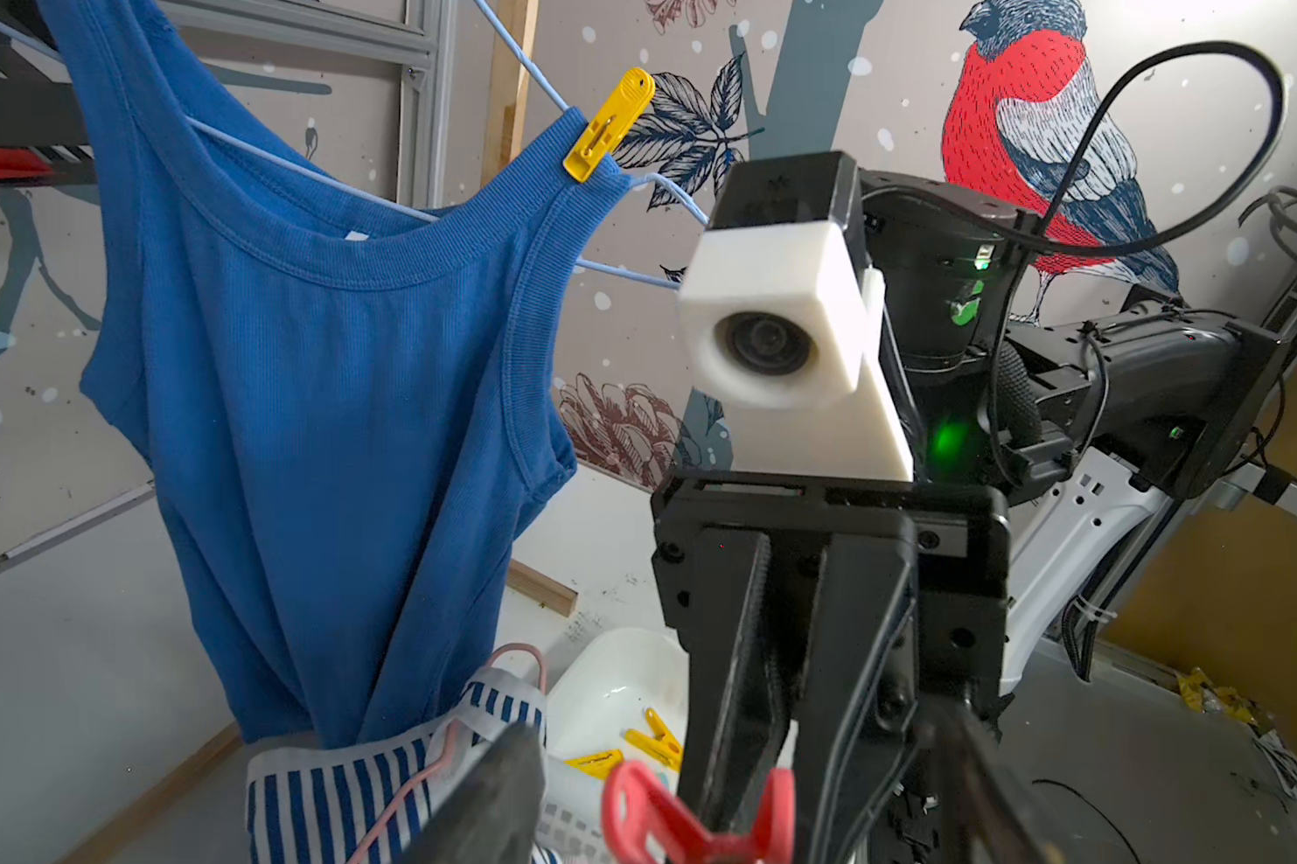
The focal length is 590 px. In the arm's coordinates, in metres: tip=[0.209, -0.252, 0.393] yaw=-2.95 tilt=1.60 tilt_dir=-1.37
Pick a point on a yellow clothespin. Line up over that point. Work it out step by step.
Yellow clothespin: pixel (629, 97)
Going straight down, the gripper lands at: (701, 813)
Error right in the image ≈ -0.067 m
Error up in the image ≈ 0.232 m
Image right, in the arm's axes = (cos(yaw), sin(yaw)) = (cos(-2.95), sin(-2.95)) = (-0.982, -0.190)
Image up, in the arm's axes = (-sin(yaw), cos(yaw)) = (0.190, -0.982)
Move = error right · image right + error up · image up = -0.067 · (-0.982, -0.190) + 0.232 · (0.190, -0.982) = (0.110, -0.215) m
Target = tip + move = (0.209, -0.252) + (0.110, -0.215) = (0.319, -0.467) m
Length of the move = √(0.110² + (-0.215)²) = 0.242 m
Lined up to begin with (within 0.02 m)? 0.242 ≥ 0.02, so no
